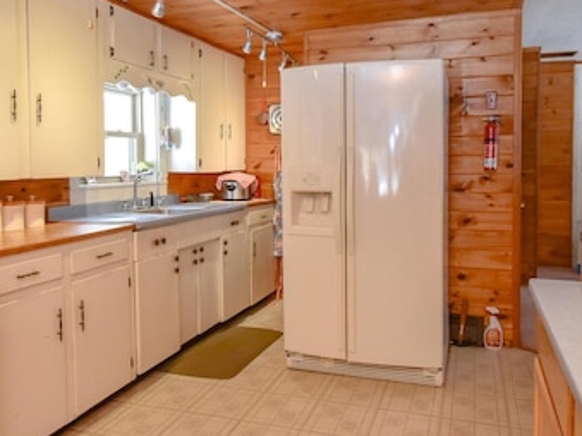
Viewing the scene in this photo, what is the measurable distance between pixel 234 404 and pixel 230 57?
301 centimetres

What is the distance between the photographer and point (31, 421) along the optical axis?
225 cm

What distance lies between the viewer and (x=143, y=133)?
157 inches

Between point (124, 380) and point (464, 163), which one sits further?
point (464, 163)

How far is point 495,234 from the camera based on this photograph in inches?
135

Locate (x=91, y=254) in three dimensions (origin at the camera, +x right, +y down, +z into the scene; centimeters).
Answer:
(-95, 17, 254)

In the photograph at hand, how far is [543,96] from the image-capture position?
5616 mm

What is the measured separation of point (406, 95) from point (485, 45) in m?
0.98

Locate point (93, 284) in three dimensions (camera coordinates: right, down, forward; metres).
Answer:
(-0.95, 0.31, 2.55)

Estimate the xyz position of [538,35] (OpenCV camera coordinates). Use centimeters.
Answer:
(248, -184, 509)

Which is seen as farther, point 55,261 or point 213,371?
point 213,371

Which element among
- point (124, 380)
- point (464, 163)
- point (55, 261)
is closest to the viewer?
point (55, 261)

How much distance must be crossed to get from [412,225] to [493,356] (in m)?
1.17

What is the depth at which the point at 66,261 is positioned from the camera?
2.38 m

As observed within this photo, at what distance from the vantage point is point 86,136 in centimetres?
295

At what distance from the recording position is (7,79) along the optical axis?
7.93 feet

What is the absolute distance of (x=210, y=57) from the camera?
4.25 m

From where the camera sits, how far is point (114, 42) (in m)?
3.10

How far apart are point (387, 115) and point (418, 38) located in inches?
39.0

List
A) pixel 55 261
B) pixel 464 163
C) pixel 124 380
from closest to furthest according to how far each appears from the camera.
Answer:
1. pixel 55 261
2. pixel 124 380
3. pixel 464 163

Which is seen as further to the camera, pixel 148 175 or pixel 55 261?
pixel 148 175

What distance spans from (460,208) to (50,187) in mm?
2584

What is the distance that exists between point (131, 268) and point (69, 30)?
4.34ft
